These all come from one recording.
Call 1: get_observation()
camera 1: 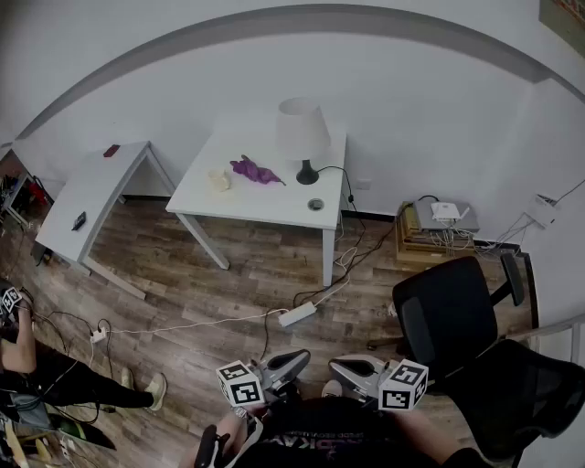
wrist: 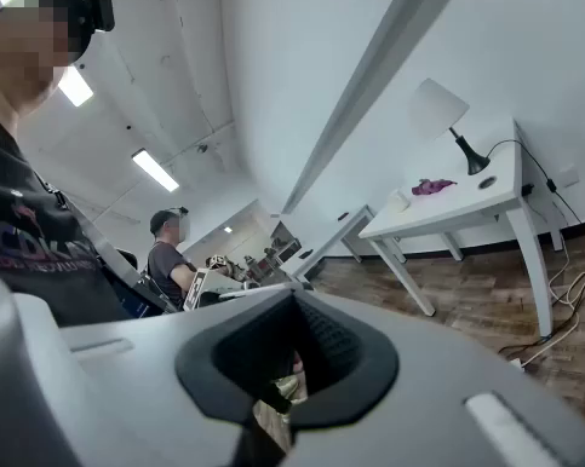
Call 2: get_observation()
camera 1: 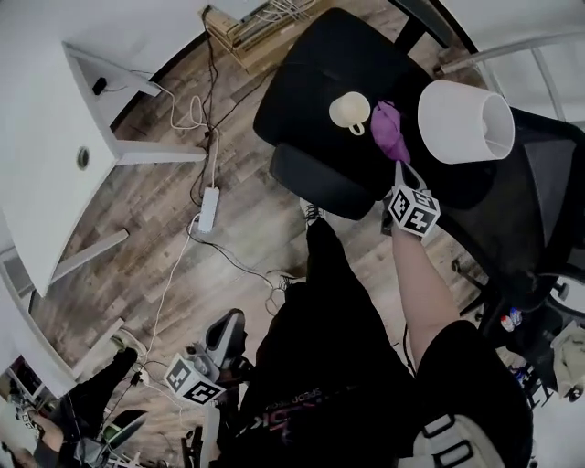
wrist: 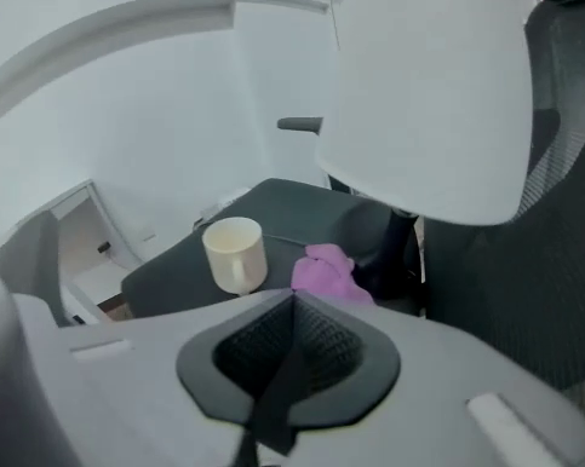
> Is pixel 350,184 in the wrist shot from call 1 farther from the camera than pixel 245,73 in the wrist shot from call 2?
yes
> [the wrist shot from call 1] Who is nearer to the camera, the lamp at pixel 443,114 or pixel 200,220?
lamp at pixel 443,114
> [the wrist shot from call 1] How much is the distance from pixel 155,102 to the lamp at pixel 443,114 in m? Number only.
2.77
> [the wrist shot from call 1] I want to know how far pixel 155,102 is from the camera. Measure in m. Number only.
1.57
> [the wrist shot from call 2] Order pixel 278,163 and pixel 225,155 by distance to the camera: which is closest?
pixel 225,155
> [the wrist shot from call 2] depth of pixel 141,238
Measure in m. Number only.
0.87
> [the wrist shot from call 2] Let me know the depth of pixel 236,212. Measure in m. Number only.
0.45
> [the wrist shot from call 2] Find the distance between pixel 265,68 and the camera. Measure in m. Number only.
0.77
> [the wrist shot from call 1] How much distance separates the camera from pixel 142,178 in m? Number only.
2.56
